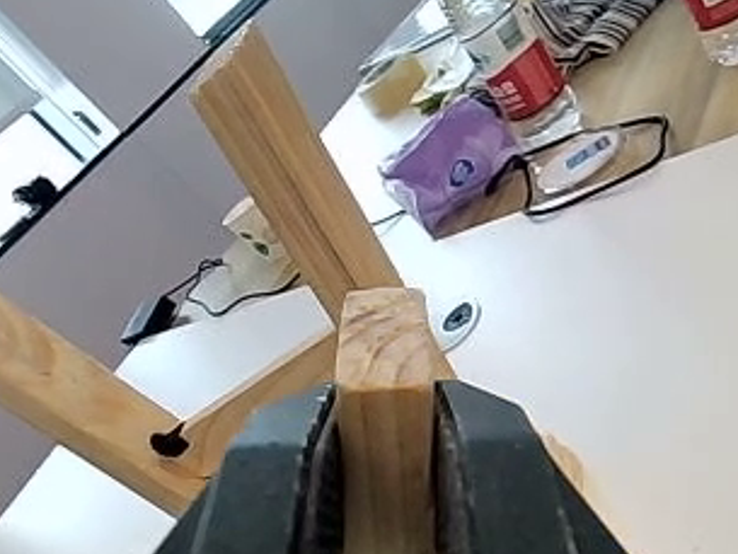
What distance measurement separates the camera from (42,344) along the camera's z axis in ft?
0.941

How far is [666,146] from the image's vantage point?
0.563m

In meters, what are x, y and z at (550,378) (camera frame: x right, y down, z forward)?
(0.106, 0.059, 0.423)

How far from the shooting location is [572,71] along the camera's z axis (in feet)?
2.619

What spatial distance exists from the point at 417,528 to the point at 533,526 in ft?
0.110

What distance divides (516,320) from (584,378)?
0.315 ft

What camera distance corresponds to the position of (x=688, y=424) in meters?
0.330

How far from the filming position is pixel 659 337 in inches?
15.32

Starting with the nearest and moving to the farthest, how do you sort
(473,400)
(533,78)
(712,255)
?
(473,400), (712,255), (533,78)

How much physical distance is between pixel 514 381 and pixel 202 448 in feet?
0.709

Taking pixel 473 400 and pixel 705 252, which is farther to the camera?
pixel 705 252

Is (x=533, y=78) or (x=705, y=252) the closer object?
(x=705, y=252)

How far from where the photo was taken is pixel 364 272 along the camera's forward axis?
214 mm

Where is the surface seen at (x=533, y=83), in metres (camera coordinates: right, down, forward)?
(0.148, -0.171, 0.688)

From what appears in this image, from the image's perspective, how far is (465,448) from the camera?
7.5cm

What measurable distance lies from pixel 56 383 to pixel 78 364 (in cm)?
1.5

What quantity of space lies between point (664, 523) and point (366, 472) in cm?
25.3

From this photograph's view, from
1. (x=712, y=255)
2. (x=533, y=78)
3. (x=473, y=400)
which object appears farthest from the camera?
(x=533, y=78)

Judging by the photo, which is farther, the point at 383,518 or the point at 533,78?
the point at 533,78

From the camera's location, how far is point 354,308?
0.116 metres

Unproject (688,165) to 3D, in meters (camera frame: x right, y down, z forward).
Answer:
(0.209, -0.071, 0.493)

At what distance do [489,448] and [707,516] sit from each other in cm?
26.0

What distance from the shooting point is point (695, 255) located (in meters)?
0.421
